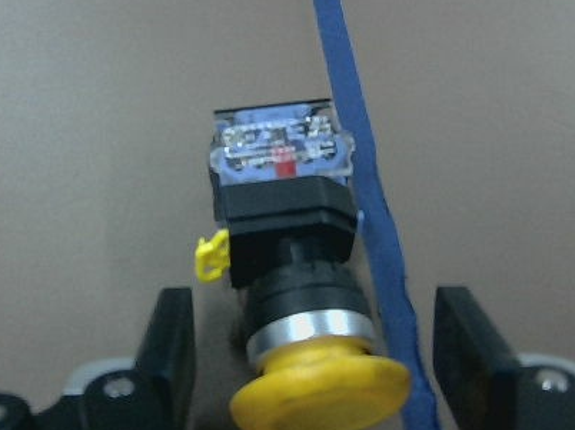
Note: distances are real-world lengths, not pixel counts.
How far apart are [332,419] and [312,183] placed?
0.174ft

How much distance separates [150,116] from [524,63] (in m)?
0.126

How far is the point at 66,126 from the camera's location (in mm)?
204

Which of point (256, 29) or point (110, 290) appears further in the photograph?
point (256, 29)

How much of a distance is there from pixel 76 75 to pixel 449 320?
0.469 ft

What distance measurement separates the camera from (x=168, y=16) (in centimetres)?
22.9

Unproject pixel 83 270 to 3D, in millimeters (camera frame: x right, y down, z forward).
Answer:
(-55, 15, 181)

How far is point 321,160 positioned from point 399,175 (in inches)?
1.69

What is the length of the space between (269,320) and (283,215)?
0.084ft

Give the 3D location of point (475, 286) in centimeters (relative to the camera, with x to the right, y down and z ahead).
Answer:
(5.1, 1.9, 18.4)

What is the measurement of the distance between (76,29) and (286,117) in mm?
98

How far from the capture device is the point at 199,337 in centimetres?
17.4

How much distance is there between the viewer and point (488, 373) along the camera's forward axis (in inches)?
4.61

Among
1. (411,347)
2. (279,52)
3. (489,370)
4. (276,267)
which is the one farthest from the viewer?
(279,52)

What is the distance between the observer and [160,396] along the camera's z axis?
11.6cm

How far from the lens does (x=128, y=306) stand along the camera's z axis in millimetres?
177

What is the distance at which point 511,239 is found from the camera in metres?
0.191

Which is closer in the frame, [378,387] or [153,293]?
[378,387]

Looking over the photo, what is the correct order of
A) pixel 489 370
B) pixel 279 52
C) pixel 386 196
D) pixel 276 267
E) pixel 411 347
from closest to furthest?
pixel 489 370 → pixel 276 267 → pixel 411 347 → pixel 386 196 → pixel 279 52

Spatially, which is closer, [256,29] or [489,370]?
[489,370]

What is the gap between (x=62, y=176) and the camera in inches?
7.68

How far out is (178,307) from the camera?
14.4 cm

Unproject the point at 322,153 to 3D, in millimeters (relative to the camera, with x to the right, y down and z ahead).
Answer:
(9, -15, 167)
